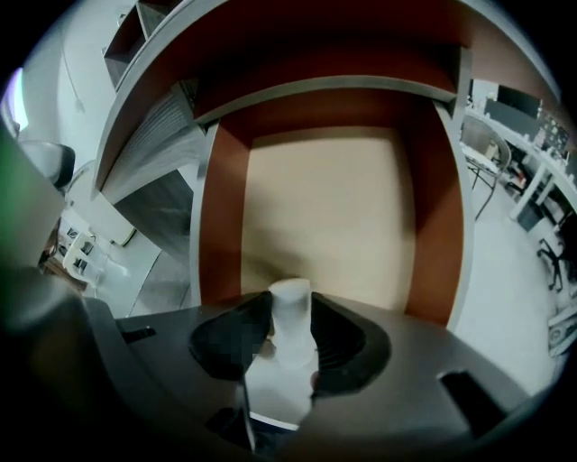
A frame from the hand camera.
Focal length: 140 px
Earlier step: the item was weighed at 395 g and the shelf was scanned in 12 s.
camera to the spot at pixel (291,347) distance pls
Use cm.
9.9
What's the depth of pixel (376,188) in this frame? Use cm.
10.9
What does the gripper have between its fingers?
A white, rounded object
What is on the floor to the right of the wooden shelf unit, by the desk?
A chair with thin dark legs stands next to the white desk.
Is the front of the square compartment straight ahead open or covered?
Open
What is the Euclidean distance between pixel (197,202) and pixel (305,286)? Use cm.
10.6
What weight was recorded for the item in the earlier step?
The item was recorded as weighing 395 g.
